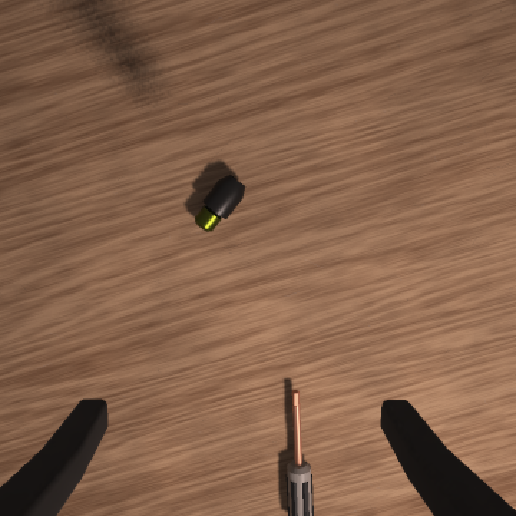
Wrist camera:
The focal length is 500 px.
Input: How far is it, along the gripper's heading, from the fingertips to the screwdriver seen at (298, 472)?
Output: It's 6.3in.
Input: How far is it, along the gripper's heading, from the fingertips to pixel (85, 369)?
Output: It's 6.7in.
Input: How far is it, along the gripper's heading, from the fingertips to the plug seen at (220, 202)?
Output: It's 5.9in.
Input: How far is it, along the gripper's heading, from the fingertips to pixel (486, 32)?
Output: It's 6.8in.
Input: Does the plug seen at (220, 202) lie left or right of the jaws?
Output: Left, that's it.
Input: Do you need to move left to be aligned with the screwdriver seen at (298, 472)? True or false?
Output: false
